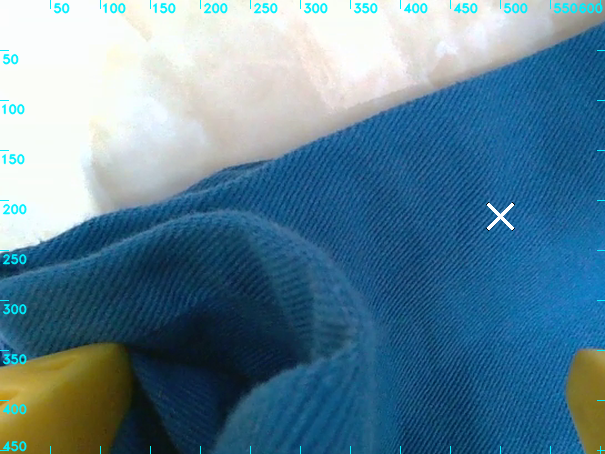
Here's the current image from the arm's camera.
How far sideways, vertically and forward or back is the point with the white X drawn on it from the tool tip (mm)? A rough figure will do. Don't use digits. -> Right forty-four millimetres, up thirteen millimetres, forward forty-six millimetres
